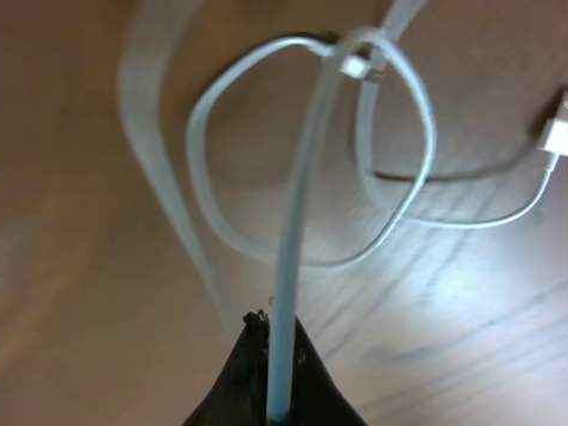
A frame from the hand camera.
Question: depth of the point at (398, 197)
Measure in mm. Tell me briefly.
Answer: The depth of the point at (398, 197) is 207 mm.

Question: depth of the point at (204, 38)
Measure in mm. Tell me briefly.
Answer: The depth of the point at (204, 38) is 176 mm.

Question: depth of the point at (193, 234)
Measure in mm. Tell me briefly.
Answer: The depth of the point at (193, 234) is 227 mm.

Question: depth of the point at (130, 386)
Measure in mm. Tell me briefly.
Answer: The depth of the point at (130, 386) is 297 mm.

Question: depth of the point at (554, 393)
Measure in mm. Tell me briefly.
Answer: The depth of the point at (554, 393) is 267 mm.

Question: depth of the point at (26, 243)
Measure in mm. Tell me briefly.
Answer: The depth of the point at (26, 243) is 238 mm.

